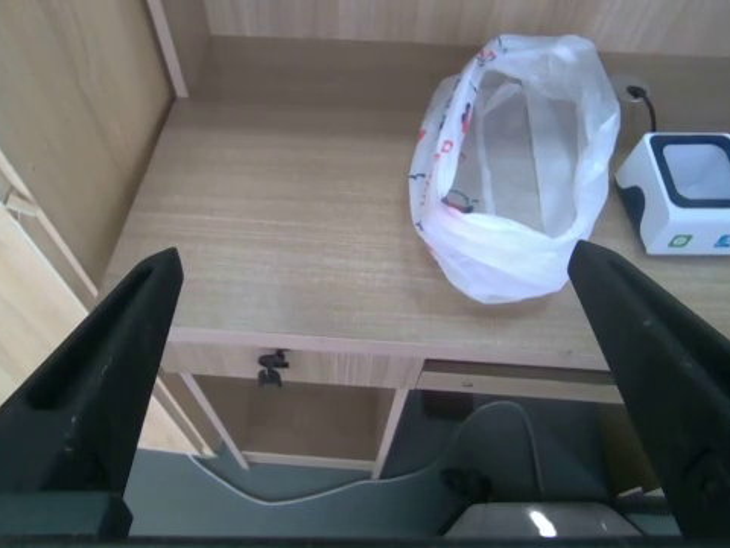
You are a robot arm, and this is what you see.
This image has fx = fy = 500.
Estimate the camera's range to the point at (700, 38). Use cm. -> Roughly 73.3 cm from the viewpoint.
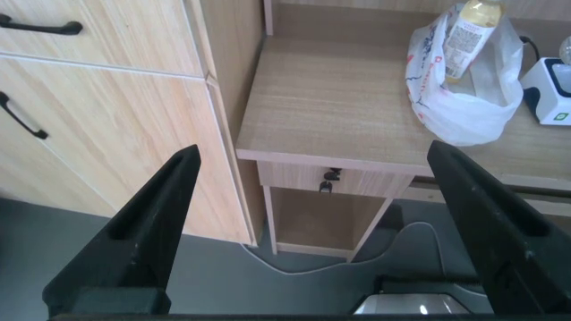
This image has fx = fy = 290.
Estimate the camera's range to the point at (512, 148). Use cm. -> Roughly 51.8 cm from the viewpoint.
